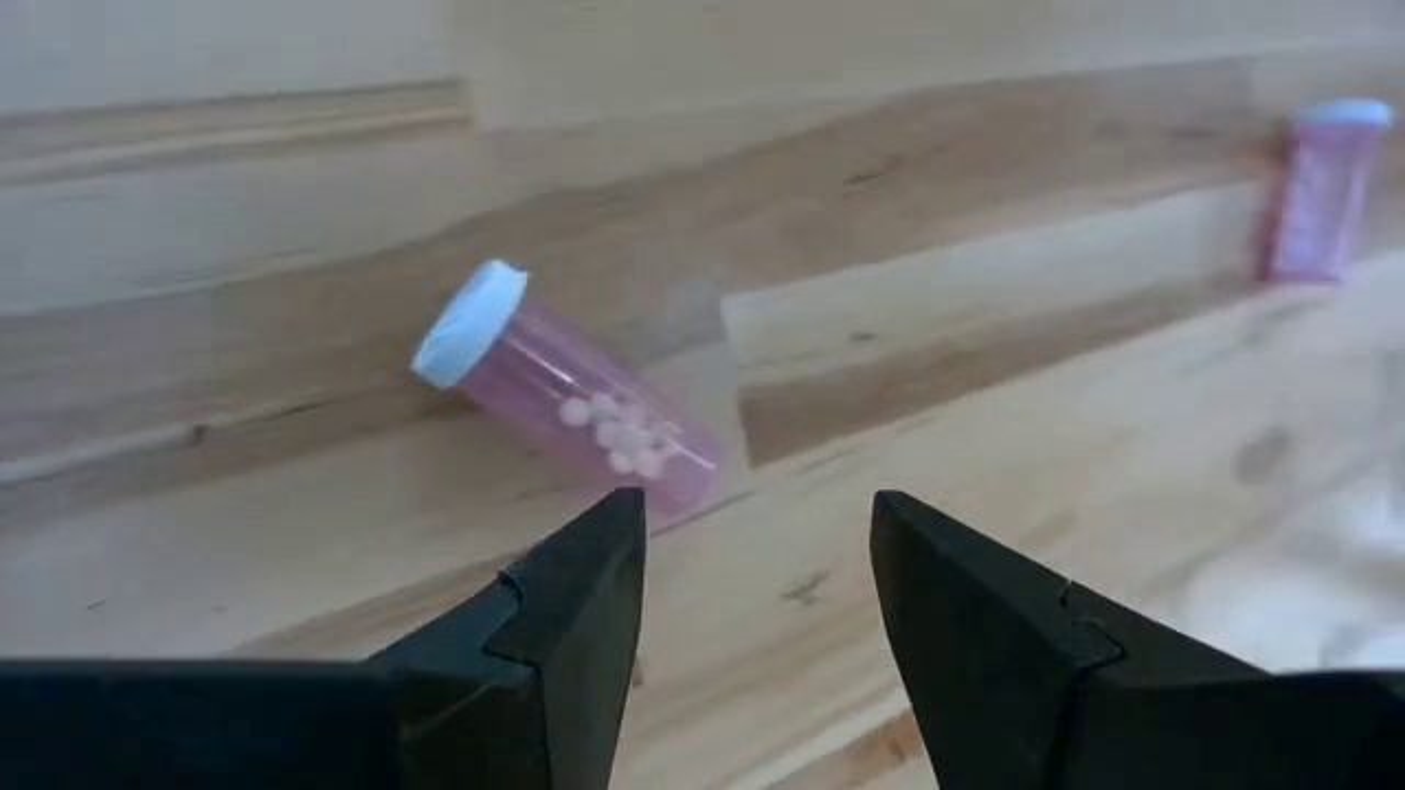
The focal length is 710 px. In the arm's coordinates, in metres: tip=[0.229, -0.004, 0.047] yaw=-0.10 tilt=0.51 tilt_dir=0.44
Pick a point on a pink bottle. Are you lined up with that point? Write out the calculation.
Pink bottle: pixel (567, 407)
Spot straight below the gripper: (636, 462)
Offset right in the picture ≈ -0.017 m
Offset up in the picture ≈ 0.013 m
Picture right, in the arm's axes = (cos(yaw), sin(yaw)) = (cos(-0.10), sin(-0.10)) = (0.995, -0.100)
Picture up, in the arm's axes = (-sin(yaw), cos(yaw)) = (0.100, 0.995)
Move = offset right × picture right + offset up × picture up = -0.017 × (0.995, -0.100) + 0.013 × (0.100, 0.995) = (-0.016, 0.015) m
New position = tip + move = (0.229, -0.004) + (-0.016, 0.015) = (0.213, 0.011) m
Distance to move = √((-0.016)² + 0.015²) = 0.022 m
Lined up (within 0.02 m)? 0.022 ≥ 0.02, so no
